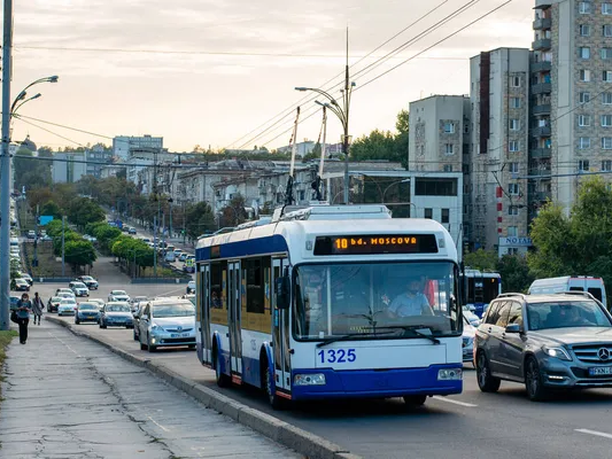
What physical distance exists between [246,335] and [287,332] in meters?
3.12

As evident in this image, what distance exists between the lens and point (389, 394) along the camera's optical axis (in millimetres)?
15672

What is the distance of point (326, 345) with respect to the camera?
1558cm

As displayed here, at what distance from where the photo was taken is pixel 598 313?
746 inches

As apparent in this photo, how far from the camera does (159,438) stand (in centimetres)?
1367

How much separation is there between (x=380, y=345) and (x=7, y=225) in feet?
103

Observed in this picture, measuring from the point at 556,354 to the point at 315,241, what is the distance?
415cm

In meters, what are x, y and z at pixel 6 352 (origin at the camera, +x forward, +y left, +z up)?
(34.09, 8.41, -3.46)

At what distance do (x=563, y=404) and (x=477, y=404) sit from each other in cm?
128

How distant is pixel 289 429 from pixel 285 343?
3570mm

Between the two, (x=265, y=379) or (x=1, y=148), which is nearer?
(x=265, y=379)

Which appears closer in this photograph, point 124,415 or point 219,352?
point 124,415

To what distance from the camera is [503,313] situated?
19977 mm

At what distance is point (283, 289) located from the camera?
51.6 ft

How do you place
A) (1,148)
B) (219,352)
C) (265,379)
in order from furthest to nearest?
(1,148) > (219,352) > (265,379)

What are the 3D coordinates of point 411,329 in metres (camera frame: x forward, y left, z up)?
(15.73, -1.37, -1.30)

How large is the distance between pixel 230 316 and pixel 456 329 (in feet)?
17.8

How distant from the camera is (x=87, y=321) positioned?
2789 inches

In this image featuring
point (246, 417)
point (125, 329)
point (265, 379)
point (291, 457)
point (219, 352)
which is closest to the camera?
point (291, 457)

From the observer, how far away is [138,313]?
130 ft

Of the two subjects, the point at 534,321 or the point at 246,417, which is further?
the point at 534,321

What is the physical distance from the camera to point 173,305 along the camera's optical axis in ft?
126

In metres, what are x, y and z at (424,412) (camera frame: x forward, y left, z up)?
(16.57, -1.62, -2.50)
